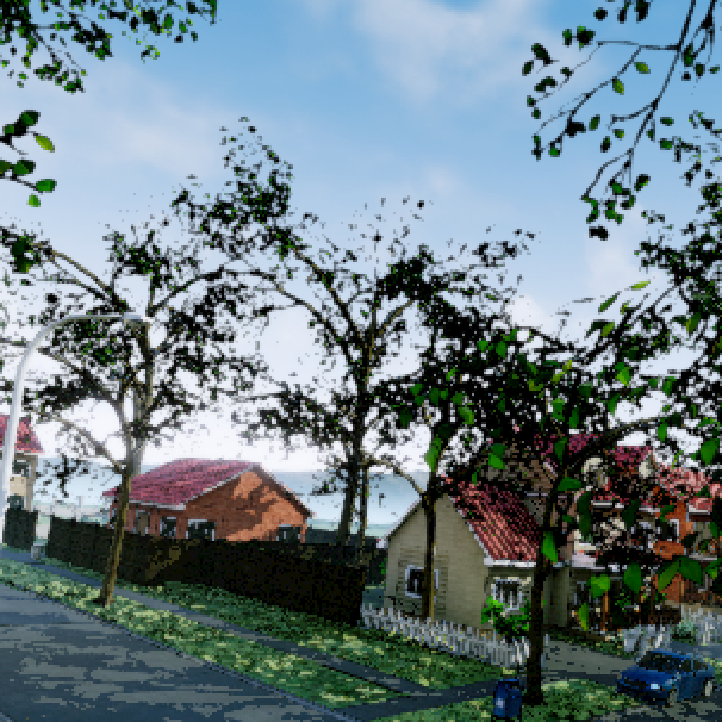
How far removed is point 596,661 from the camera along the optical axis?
28.1 metres

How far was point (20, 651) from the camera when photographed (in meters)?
23.1

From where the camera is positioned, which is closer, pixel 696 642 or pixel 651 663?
pixel 651 663

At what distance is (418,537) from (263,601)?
7.93m

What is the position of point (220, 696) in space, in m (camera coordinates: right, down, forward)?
(-3.62, 8.98, 19.78)

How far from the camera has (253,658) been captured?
2406 cm

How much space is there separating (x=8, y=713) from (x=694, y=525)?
4140cm

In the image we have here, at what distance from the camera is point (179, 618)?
2998 cm

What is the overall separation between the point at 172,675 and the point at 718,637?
2781cm

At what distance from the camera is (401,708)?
19.7 meters

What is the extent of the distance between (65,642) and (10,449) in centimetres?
1224

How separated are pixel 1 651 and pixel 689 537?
24.5 m

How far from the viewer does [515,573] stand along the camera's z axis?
106 ft

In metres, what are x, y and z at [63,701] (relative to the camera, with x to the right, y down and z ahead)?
(-7.07, 8.34, 18.41)

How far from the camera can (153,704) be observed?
61.3ft

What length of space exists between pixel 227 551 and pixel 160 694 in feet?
61.7

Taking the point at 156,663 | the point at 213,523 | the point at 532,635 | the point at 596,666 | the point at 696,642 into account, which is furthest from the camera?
the point at 213,523

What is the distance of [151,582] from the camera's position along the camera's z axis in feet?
124

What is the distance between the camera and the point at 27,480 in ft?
230

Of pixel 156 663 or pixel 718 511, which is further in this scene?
pixel 156 663

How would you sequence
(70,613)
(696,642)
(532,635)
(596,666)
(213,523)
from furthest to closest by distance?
(213,523), (696,642), (70,613), (596,666), (532,635)

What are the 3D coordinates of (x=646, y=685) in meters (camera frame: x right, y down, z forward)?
(8.89, 10.13, 22.04)
